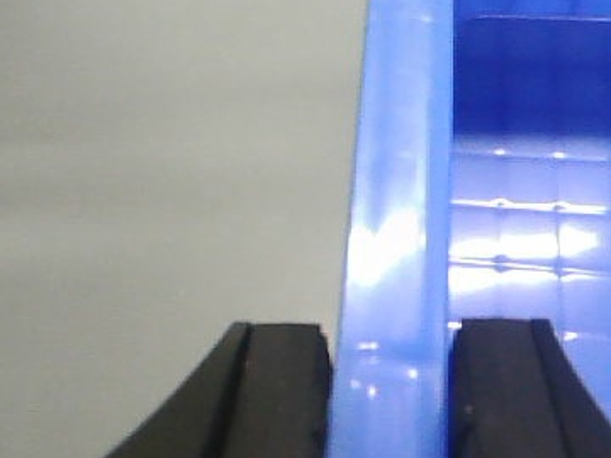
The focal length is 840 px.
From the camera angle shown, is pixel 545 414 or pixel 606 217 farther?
pixel 606 217

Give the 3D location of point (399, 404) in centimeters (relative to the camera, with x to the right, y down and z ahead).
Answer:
(1.3, 2.4, 11.7)

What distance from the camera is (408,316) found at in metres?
0.104

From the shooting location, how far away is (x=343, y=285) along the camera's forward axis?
0.111 meters

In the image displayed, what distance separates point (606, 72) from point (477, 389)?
242 millimetres

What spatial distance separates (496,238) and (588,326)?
0.149 ft

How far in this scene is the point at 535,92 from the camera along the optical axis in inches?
12.38

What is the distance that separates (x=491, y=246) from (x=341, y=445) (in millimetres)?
207

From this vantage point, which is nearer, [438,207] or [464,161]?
[438,207]

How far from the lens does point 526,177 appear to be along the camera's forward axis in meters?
0.310

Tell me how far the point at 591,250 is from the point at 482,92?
0.079 m

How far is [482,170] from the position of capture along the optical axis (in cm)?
31.9

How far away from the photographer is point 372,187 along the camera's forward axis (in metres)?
0.116

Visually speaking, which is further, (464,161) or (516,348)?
(464,161)

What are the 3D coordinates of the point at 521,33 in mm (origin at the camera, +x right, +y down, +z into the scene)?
(88, -80, 331)

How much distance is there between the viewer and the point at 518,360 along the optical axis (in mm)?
104

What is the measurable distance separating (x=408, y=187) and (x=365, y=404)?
30 millimetres

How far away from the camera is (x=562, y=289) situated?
0.925 ft

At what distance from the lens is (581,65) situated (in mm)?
312

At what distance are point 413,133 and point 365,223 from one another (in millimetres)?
17

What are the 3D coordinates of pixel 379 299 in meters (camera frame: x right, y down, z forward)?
(0.009, 0.009, 0.104)
